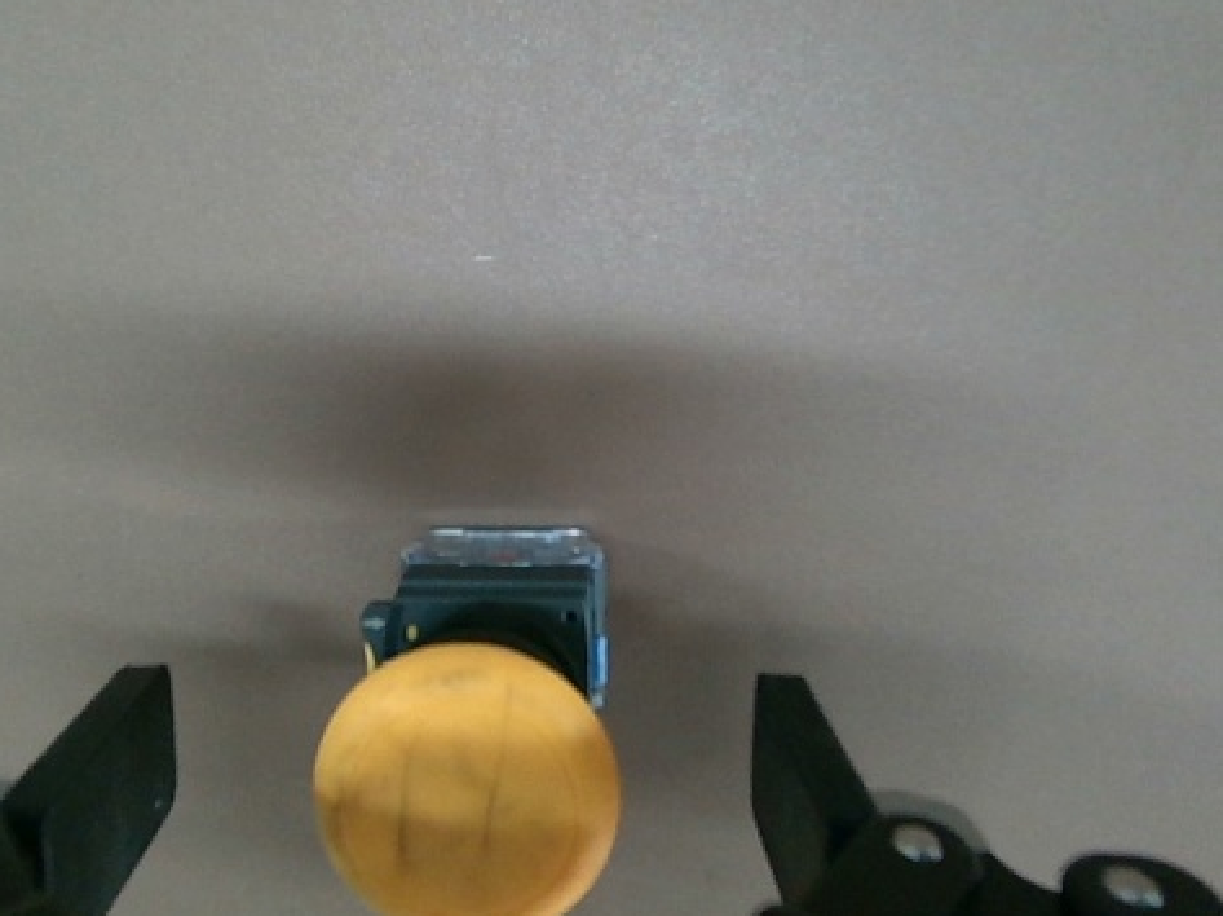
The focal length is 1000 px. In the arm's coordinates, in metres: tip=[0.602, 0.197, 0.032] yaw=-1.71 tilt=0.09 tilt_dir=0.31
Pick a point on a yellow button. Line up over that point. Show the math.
Yellow button: pixel (471, 793)
Where the gripper would land: (473, 699)
Gap right in the image ≈ 0.003 m
Gap up in the image ≈ 0.005 m (measured in the arm's xy plane; from this camera angle, the point appears below the landing spot)
Image right, in the arm's axes = (cos(yaw), sin(yaw)) = (cos(-1.71), sin(-1.71)) = (-0.139, -0.990)
Image up, in the arm's axes = (-sin(yaw), cos(yaw)) = (0.990, -0.139)
Move = gap right × image right + gap up × image up = 0.003 × (-0.139, -0.990) + 0.005 × (0.990, -0.139) = (0.005, -0.004) m
New position = tip + move = (0.602, 0.197) + (0.005, -0.004) = (0.607, 0.193) m
Distance to move = √(0.005² + (-0.004)²) = 0.006 m
Lined up to begin with (within 0.02 m)? 0.006 < 0.02, so yes
